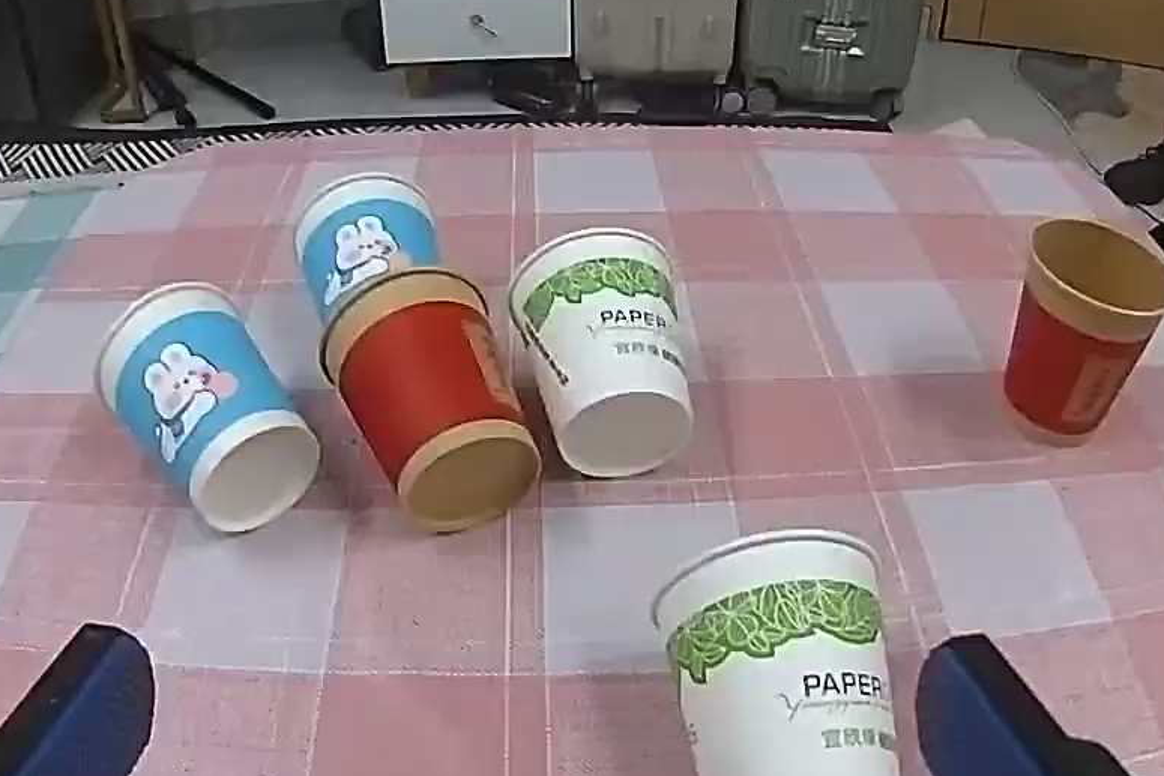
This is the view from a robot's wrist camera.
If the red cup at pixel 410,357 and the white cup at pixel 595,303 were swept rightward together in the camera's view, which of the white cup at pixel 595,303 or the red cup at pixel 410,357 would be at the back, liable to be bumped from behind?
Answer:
the red cup
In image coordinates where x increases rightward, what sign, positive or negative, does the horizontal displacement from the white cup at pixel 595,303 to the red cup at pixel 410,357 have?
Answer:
negative
